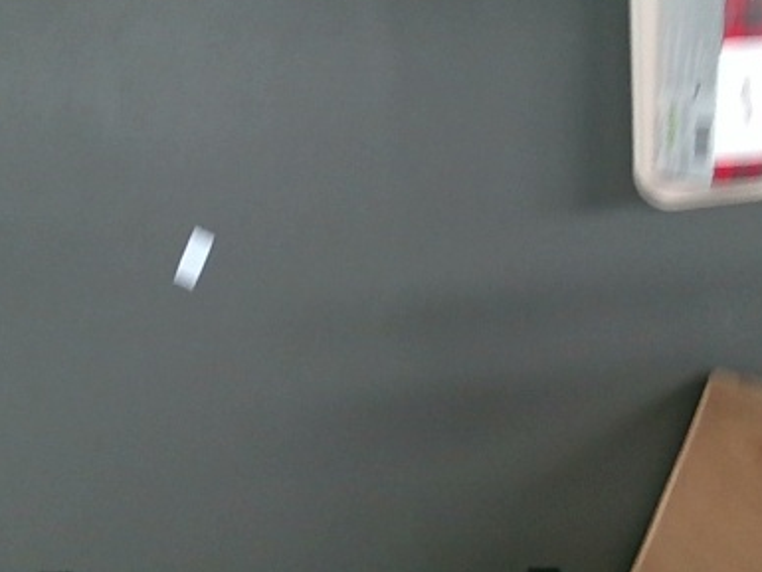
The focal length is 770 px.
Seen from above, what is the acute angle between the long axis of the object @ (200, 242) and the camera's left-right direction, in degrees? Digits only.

64

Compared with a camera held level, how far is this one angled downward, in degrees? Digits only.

77

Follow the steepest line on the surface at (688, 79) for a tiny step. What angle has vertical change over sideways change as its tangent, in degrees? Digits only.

89

